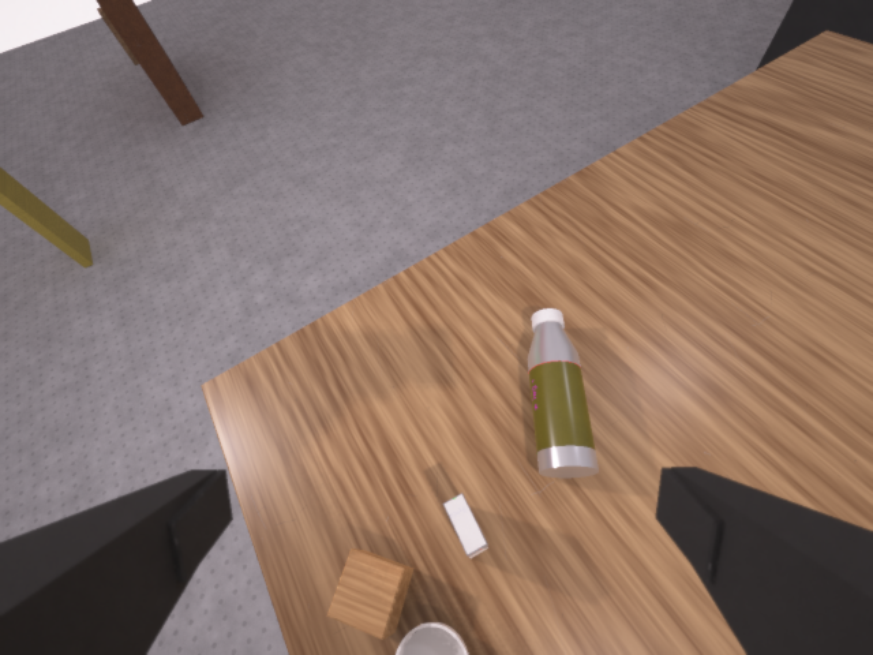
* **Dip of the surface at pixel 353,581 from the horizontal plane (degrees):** 0
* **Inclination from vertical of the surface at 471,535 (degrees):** 90
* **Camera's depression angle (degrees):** 58
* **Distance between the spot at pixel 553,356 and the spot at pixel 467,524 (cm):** 15
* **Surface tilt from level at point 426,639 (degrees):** 0
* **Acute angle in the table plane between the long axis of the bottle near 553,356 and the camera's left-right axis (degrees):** 88
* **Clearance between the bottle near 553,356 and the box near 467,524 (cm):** 6
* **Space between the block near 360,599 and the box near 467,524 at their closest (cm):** 4
